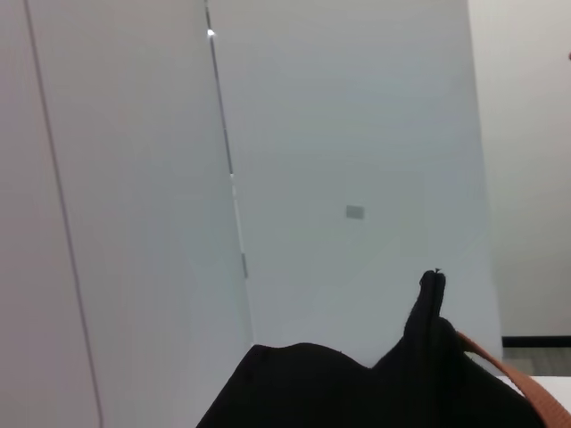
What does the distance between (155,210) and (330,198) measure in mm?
309

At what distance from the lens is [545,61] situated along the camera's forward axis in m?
2.384

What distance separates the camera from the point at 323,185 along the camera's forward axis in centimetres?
89.8

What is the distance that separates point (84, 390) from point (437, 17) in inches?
27.43

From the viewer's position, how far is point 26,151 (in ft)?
1.687

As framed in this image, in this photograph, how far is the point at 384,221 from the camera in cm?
88.0

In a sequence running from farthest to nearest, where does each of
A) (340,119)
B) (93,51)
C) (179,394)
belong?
1. (340,119)
2. (179,394)
3. (93,51)

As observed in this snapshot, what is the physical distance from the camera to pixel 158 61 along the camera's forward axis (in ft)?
2.437

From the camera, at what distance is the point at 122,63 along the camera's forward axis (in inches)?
26.22

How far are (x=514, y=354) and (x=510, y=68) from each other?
147.0 centimetres

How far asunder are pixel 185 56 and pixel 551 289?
237.6cm

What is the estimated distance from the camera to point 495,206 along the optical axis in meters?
2.576

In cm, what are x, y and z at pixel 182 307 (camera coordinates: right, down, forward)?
(-13.6, 12.7, 76.1)

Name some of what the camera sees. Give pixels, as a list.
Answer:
- strap [538,395]

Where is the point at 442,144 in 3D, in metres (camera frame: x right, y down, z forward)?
(0.250, -0.112, 0.841)

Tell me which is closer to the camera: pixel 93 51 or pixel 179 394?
pixel 93 51

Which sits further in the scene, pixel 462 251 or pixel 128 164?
pixel 462 251

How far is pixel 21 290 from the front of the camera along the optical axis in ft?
1.653
